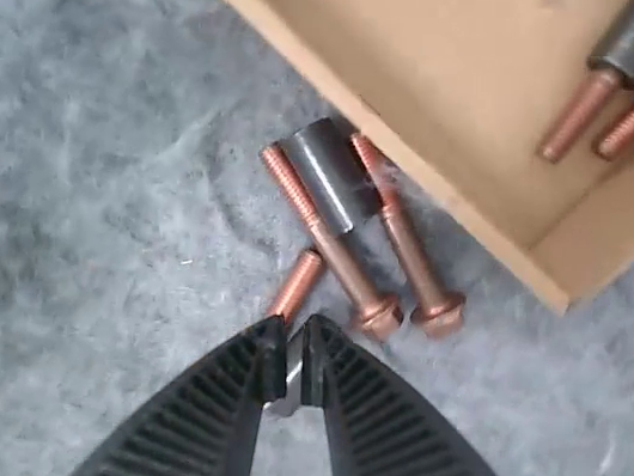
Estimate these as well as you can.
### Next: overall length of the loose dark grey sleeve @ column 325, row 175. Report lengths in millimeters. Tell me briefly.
close to 36 mm

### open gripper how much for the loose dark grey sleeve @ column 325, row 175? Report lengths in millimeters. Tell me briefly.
20 mm or so.

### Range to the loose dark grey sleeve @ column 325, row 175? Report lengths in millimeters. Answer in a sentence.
The loose dark grey sleeve @ column 325, row 175 sits about 172 mm away.

